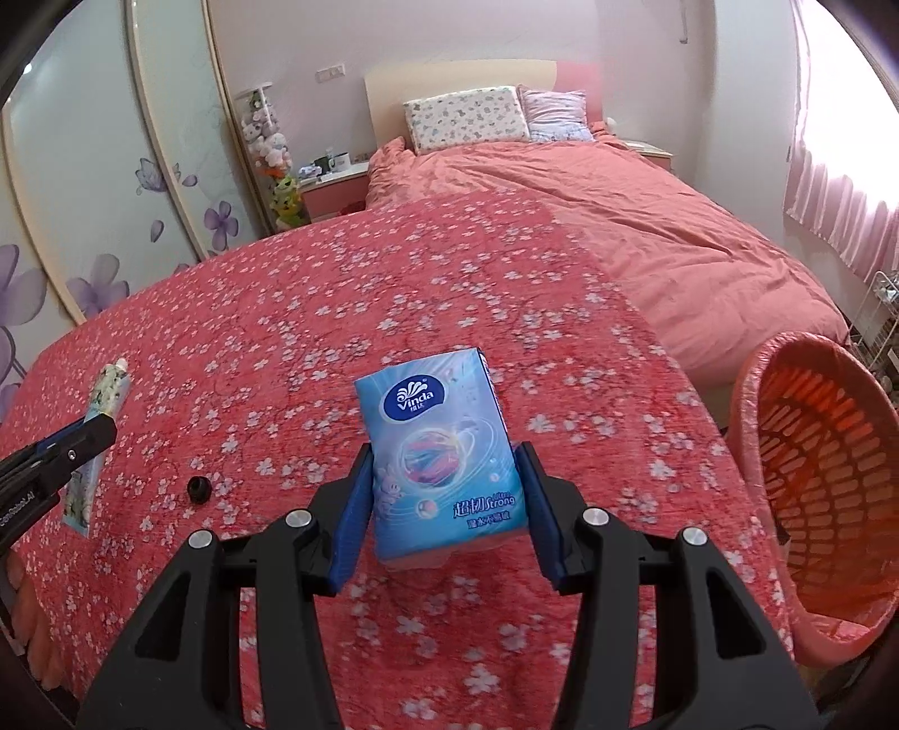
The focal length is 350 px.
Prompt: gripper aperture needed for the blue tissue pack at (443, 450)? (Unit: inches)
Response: Around 1.8 in, I'd say.

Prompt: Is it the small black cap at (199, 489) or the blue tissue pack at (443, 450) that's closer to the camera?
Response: The blue tissue pack is nearer.

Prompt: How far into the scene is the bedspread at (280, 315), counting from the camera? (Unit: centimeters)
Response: Maybe 25.4 cm.

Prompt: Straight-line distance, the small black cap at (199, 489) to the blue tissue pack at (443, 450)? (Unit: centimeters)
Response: roughly 14.7 cm

